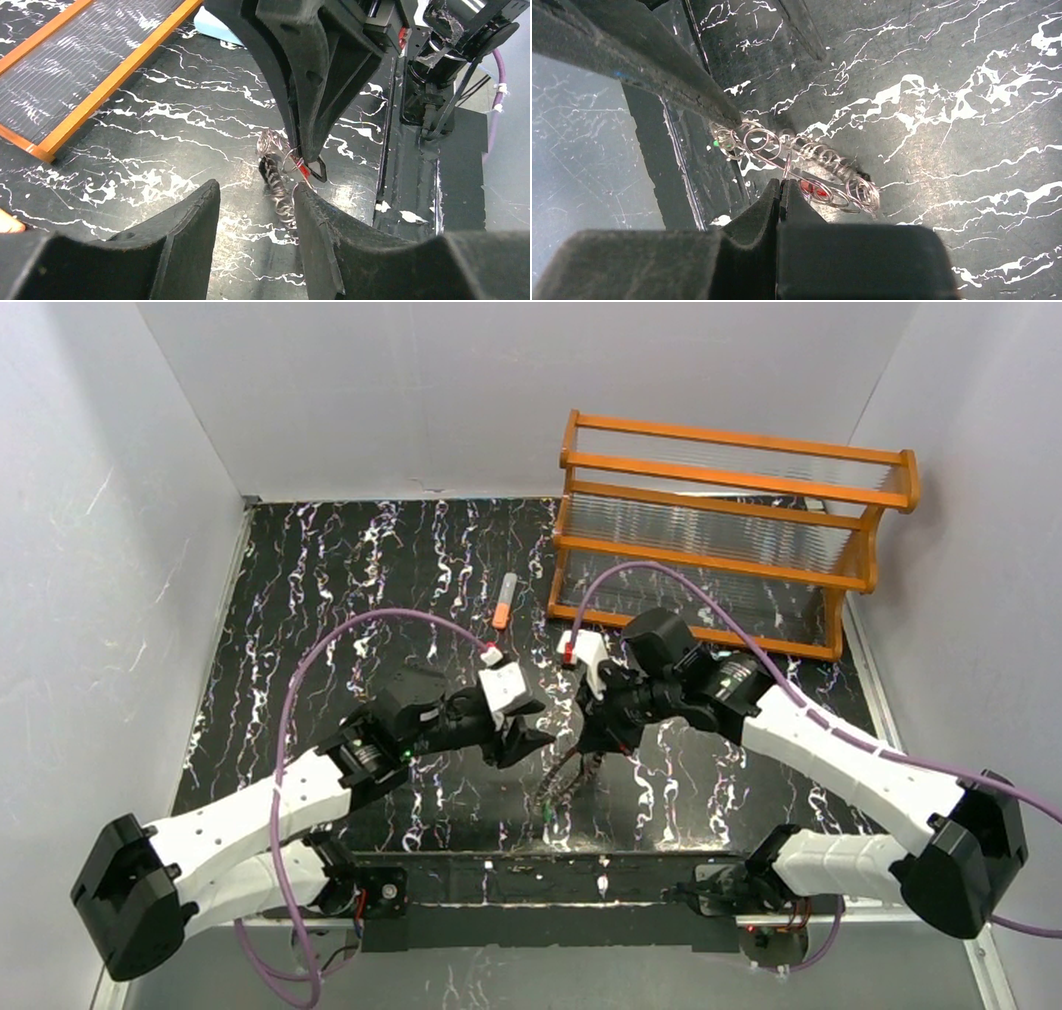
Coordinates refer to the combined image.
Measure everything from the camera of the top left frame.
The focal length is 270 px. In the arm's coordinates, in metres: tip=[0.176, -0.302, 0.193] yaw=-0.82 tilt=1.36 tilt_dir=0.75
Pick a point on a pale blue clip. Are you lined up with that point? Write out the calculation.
Pale blue clip: at (216, 28)
Where the gripper would land, going straight down: (257, 240)
Error right in the picture ≈ -0.069 m
Error up in the picture ≈ 0.323 m
Picture right, in the arm's axes = (cos(yaw), sin(yaw)) = (cos(-0.82), sin(-0.82)) = (0.682, -0.731)
Picture up, in the arm's axes = (-sin(yaw), cos(yaw)) = (0.731, 0.682)
Move = error right × picture right + error up × picture up = -0.069 × (0.682, -0.731) + 0.323 × (0.731, 0.682) = (0.189, 0.271) m
New position = tip + move = (0.176, -0.302) + (0.189, 0.271) = (0.365, -0.031) m
Length of the move = √(0.189² + 0.271²) = 0.330 m
Lined up (within 0.02 m)? 0.330 ≥ 0.02, so no
